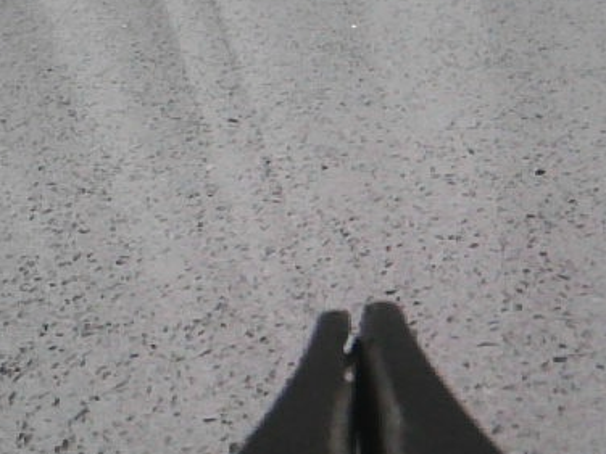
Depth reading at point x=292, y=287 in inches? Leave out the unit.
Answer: 9.2
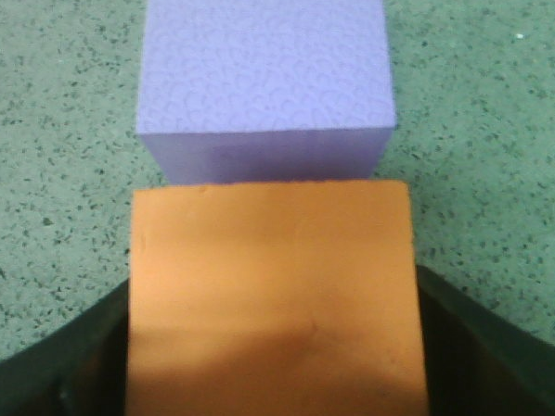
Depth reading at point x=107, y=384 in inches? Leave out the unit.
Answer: 3.3
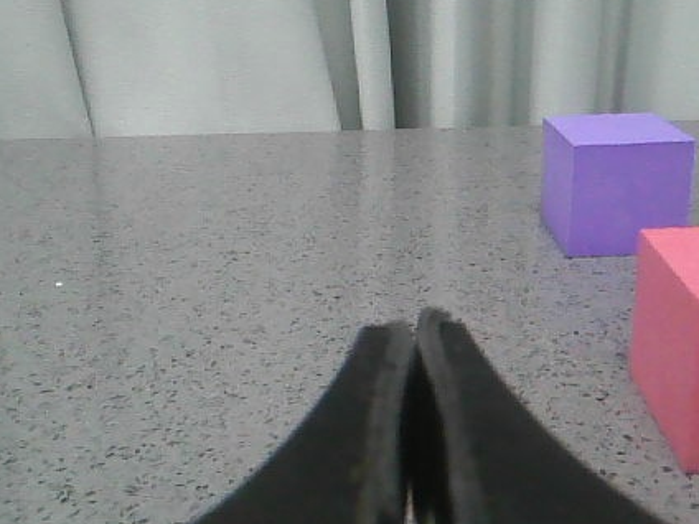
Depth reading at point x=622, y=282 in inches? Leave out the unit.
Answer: 14.8
